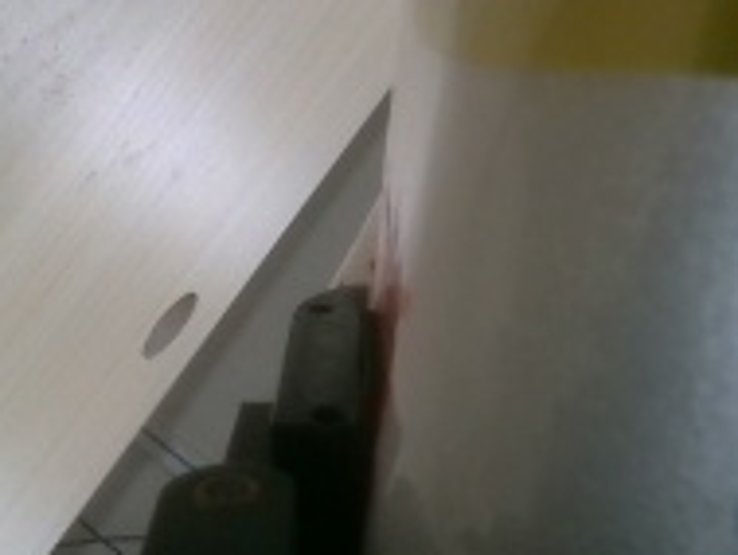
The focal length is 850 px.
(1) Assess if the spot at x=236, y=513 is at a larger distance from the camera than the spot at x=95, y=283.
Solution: No
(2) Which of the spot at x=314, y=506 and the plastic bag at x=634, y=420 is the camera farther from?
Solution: The spot at x=314, y=506
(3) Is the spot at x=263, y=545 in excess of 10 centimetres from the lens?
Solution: No
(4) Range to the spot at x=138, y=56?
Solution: About 33.3 centimetres
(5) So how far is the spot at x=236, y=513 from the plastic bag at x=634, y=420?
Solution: About 3.6 centimetres
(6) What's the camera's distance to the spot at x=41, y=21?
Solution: About 27.0 centimetres
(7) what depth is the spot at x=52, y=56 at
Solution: About 28.6 centimetres
